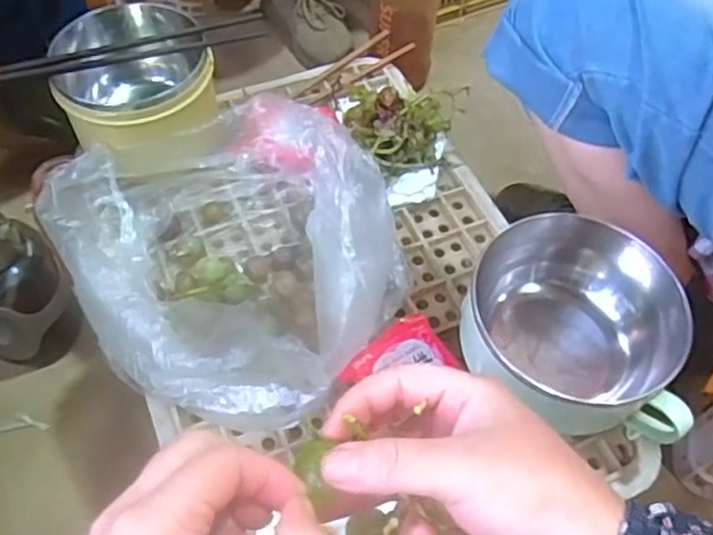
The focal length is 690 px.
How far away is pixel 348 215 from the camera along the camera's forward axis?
0.489m

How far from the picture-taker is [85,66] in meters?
0.608

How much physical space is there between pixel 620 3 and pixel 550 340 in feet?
0.900

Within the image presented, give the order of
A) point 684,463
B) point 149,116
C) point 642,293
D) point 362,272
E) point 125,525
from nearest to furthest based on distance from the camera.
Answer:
point 125,525 → point 362,272 → point 642,293 → point 149,116 → point 684,463

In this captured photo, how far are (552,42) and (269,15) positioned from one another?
0.798 meters

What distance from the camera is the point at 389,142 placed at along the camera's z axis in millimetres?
639

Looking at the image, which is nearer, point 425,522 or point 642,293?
point 425,522

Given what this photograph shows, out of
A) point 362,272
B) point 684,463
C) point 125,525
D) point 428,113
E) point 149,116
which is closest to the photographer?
point 125,525

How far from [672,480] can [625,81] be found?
0.494m

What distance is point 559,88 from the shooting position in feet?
1.910

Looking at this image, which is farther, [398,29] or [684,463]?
[398,29]

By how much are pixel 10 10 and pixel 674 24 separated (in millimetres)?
684

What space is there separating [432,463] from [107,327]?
32.0cm

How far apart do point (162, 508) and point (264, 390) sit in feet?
0.772

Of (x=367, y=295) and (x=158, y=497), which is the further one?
(x=367, y=295)

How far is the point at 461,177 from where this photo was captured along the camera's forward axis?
674 mm

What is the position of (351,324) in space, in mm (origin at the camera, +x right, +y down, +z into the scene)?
(-3, 36, 445)

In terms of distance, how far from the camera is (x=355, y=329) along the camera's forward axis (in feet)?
1.474

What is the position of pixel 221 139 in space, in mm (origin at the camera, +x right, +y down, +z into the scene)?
(-121, -115, 620)

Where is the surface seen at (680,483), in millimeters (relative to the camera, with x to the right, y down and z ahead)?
(376, 250, 799)

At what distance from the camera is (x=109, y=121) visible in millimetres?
583

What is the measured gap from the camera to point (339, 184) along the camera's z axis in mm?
503

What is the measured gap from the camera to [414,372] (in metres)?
0.290
